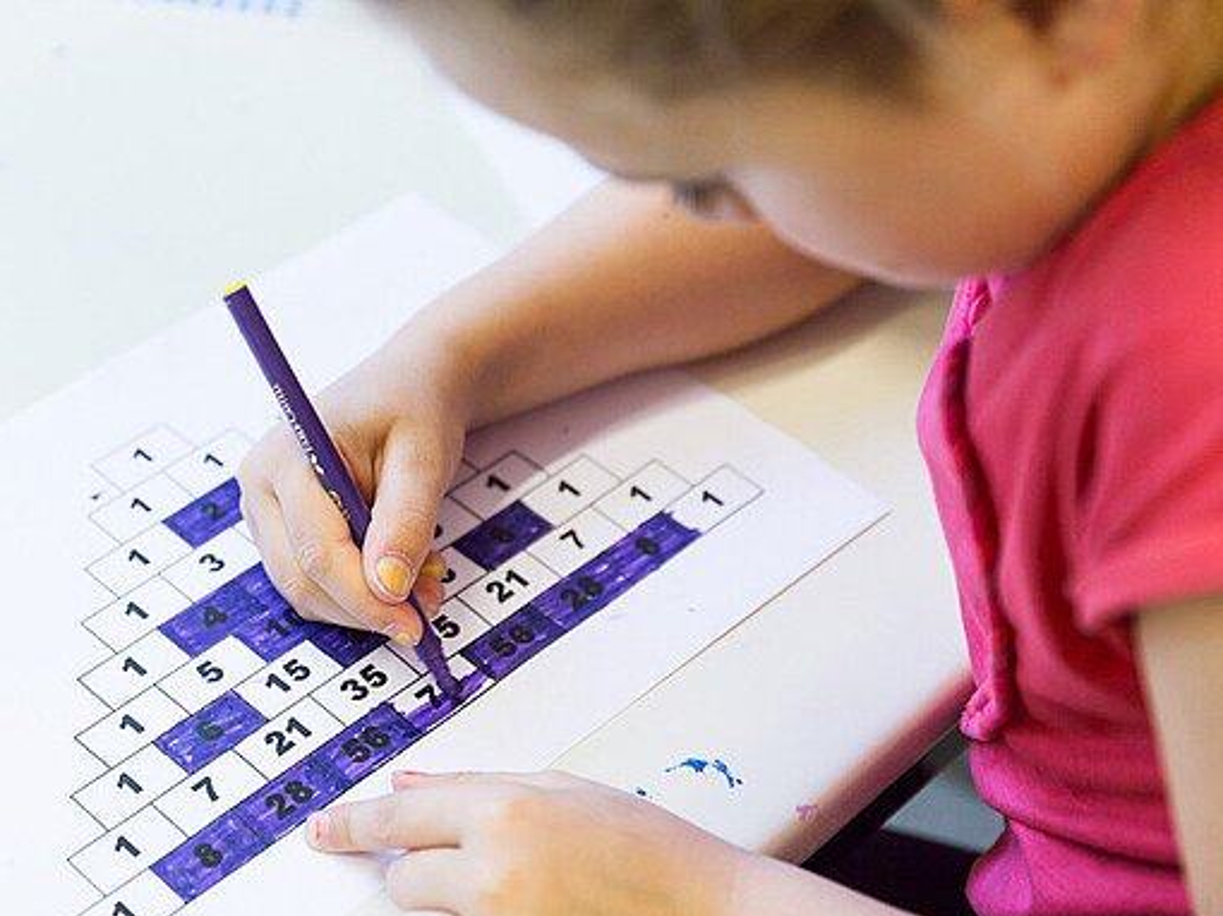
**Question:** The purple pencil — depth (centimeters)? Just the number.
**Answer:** 81.6

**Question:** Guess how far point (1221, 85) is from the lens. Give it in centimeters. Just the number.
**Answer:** 66.9

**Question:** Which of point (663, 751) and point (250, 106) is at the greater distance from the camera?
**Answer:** point (250, 106)

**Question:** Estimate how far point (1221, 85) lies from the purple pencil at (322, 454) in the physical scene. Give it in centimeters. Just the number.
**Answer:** 30.3

